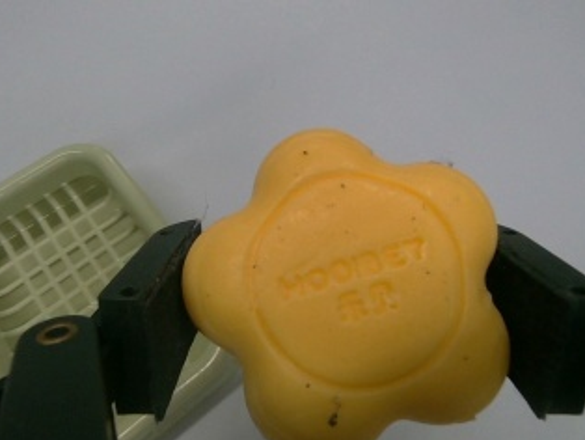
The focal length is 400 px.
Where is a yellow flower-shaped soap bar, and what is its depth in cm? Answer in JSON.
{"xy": [336, 293], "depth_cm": 6.7}
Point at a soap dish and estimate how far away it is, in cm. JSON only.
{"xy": [27, 250], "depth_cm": 17.6}
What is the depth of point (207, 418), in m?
0.163
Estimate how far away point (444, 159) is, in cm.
21.4
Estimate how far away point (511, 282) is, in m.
0.077
